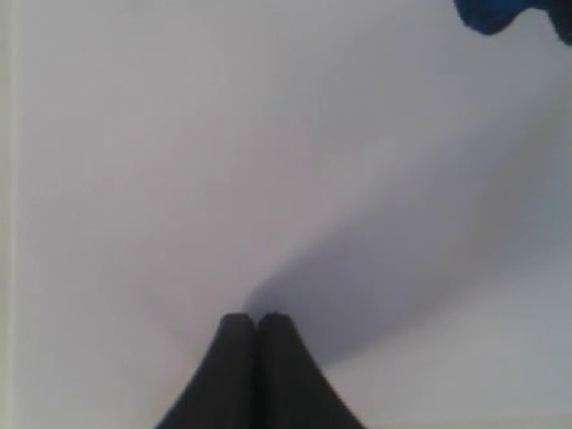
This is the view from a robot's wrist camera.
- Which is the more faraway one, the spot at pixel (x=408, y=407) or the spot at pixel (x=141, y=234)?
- the spot at pixel (x=408, y=407)
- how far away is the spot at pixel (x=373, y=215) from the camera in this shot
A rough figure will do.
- 13cm
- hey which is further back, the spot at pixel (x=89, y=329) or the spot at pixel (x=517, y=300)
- the spot at pixel (x=517, y=300)
